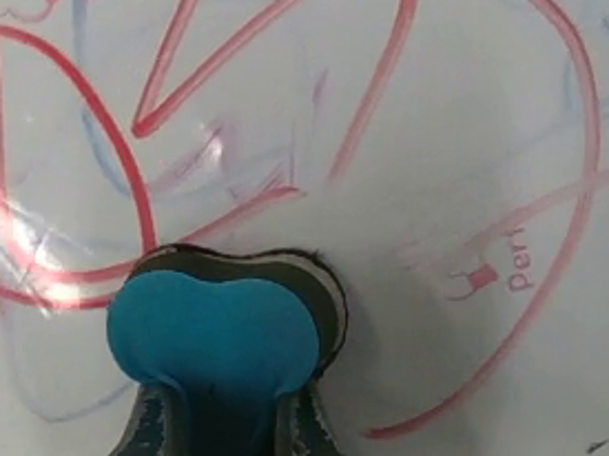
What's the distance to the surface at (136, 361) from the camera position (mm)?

133 mm, roughly.

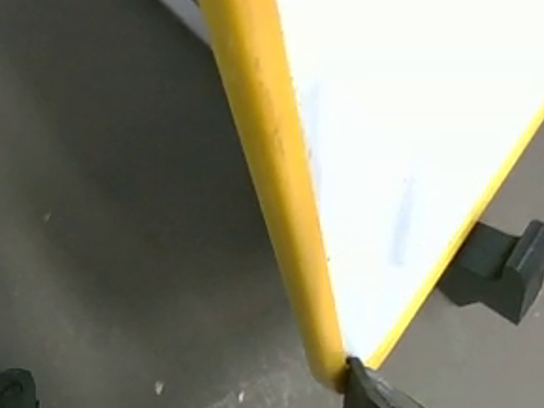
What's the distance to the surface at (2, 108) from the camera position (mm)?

147 mm, roughly.

